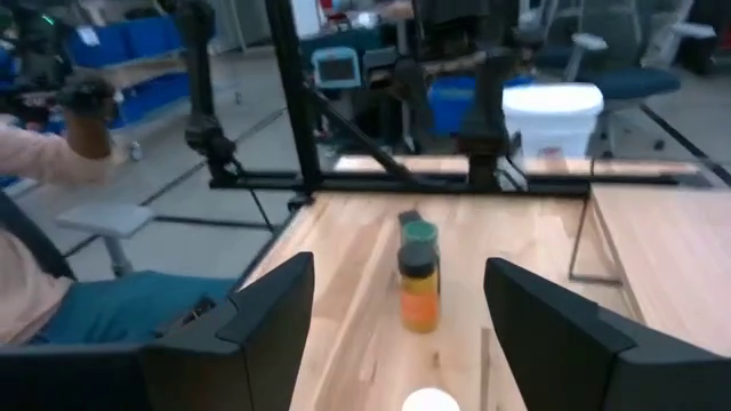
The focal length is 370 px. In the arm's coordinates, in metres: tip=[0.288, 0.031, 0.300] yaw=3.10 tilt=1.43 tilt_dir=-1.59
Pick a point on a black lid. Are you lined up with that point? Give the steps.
Black lid: pixel (417, 255)
Where the gripper would land if it went straight down: below the picture
Error right in the picture ≈ 0.024 m
Error up in the picture ≈ 0.265 m
Picture right, in the arm's axes = (cos(yaw), sin(yaw)) = (cos(3.10), sin(3.10)) = (-0.999, 0.042)
Picture up, in the arm's axes = (-sin(yaw), cos(yaw)) = (-0.042, -0.999)
Move = error right * picture right + error up * picture up = 0.024 * (-0.999, 0.042) + 0.265 * (-0.042, -0.999) = (-0.035, -0.264) m
New position = tip + move = (0.288, 0.031) + (-0.035, -0.264) = (0.253, -0.233) m
Distance to move = sqrt((-0.035)^2 + (-0.264)^2) = 0.266 m
Lined up (within 0.02 m)? 0.266 >= 0.02, so no
